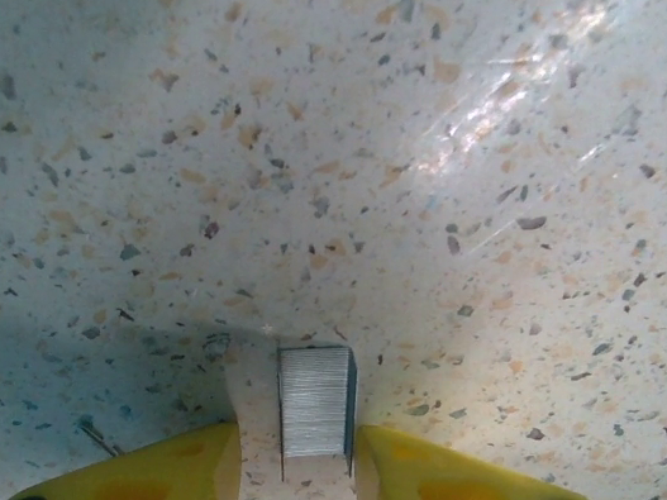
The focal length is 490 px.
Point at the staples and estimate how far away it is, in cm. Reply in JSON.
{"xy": [315, 403], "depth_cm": 8.8}
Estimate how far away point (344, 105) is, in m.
0.063
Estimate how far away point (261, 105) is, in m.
0.062
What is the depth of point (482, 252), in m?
0.074
